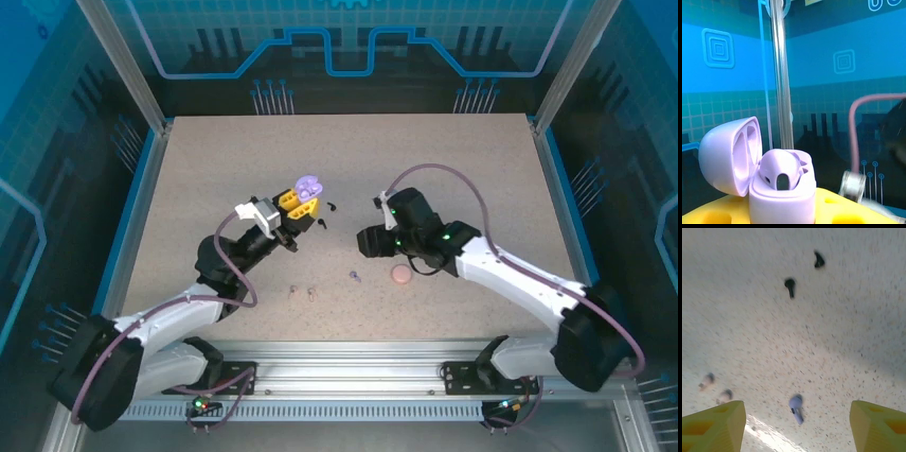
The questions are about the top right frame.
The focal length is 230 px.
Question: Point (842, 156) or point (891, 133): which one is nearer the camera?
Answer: point (891, 133)

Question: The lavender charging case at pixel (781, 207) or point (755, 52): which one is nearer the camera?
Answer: lavender charging case at pixel (781, 207)

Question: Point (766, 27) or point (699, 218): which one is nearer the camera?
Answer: point (699, 218)

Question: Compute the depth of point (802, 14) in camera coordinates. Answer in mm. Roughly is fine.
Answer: 856

